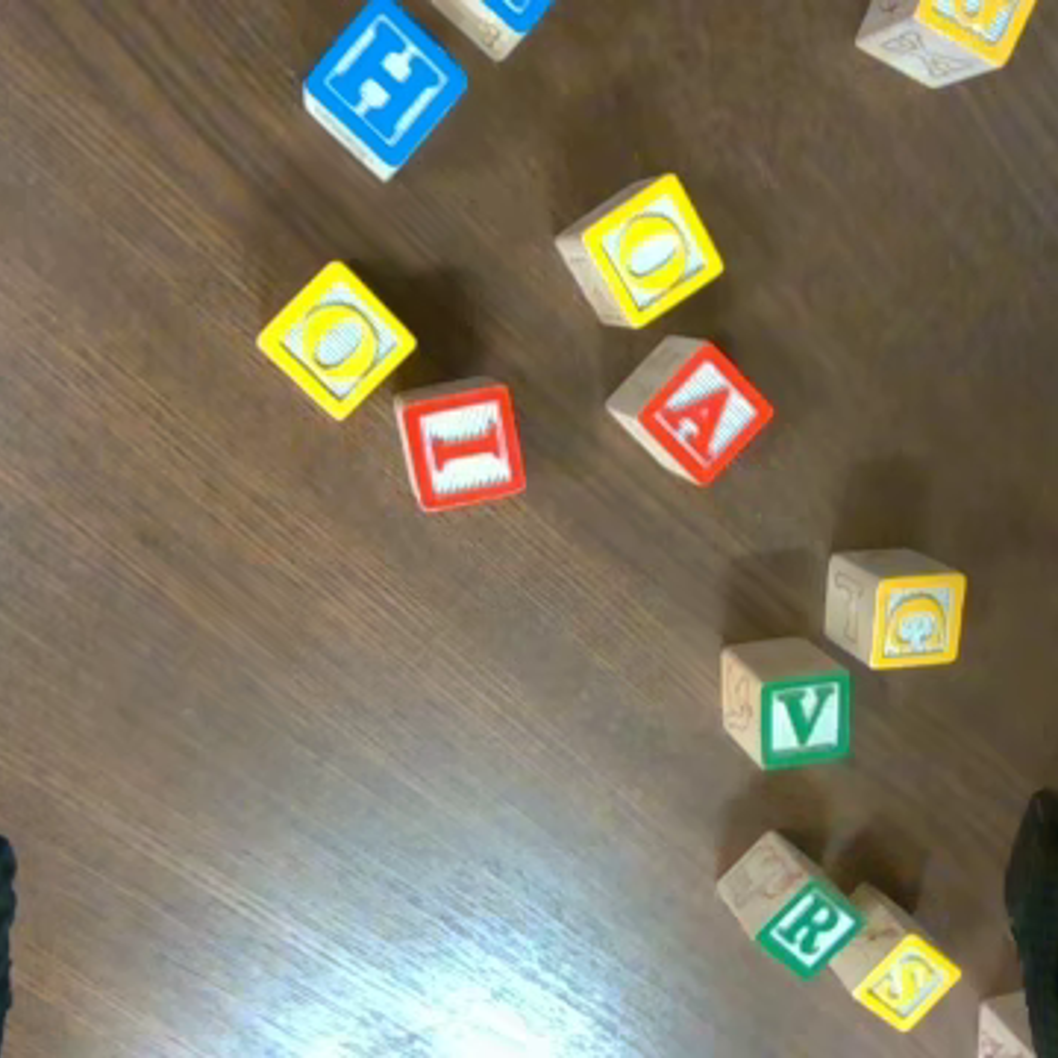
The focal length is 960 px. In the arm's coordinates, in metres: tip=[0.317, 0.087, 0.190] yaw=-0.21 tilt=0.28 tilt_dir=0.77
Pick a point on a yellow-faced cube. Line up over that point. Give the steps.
Yellow-faced cube: pixel (339, 342)
Where the gripper would land: (372, 495)
Offset right in the image ≈ -0.010 m
Offset up in the image ≈ 0.046 m
Image right, in the arm's axes = (cos(yaw), sin(yaw)) = (cos(-0.21), sin(-0.21)) = (0.978, -0.208)
Image up, in the arm's axes = (-sin(yaw), cos(yaw)) = (0.208, 0.978)
Move = offset right × image right + offset up × image up = -0.010 × (0.978, -0.208) + 0.046 × (0.208, 0.978) = (0.000, 0.047) m
Goal = tip + move = (0.317, 0.087) + (0.000, 0.047) = (0.317, 0.134) m
Length of the move = √(0.000² + 0.047²) = 0.047 m
Lined up before moving (within 0.02 m)? 0.047 ≥ 0.02, so no
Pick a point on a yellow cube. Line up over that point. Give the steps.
Yellow cube: pixel (894, 589)
Where the gripper would land: (372, 495)
Offset right in the image ≈ 0.157 m
Offset up in the image ≈ -0.027 m
Image right, in the arm's axes = (cos(yaw), sin(yaw)) = (cos(-0.21), sin(-0.21)) = (0.978, -0.208)
Image up, in the arm's axes = (-sin(yaw), cos(yaw)) = (0.208, 0.978)
Move = offset right × image right + offset up × image up = 0.157 × (0.978, -0.208) + (-0.027) × (0.208, 0.978) = (0.148, -0.059) m
Goal = tip + move = (0.317, 0.087) + (0.148, -0.059) = (0.465, 0.028) m
Length of the move = √(0.148² + (-0.059)²) = 0.159 m
Lined up before moving (within 0.02 m)? 0.159 ≥ 0.02, so no
